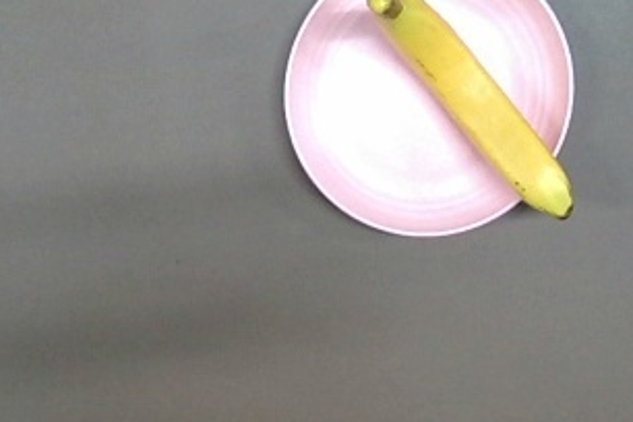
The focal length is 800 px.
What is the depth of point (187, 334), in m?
0.614
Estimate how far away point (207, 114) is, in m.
0.579
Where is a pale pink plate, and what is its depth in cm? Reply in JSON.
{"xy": [375, 141], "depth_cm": 57.1}
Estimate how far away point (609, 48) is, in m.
0.553
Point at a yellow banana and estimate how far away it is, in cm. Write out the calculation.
Location: (470, 98)
Opposite edges: (450, 119), (496, 82)
Size in pixels = √((496 - 450)² + (119 - 82)²) = 59 px
Real size ≈ 3.7 cm
Distance from the camera = focal length · real size / size in pixels = 800 · 3.7 / 59 = 50.2 cm
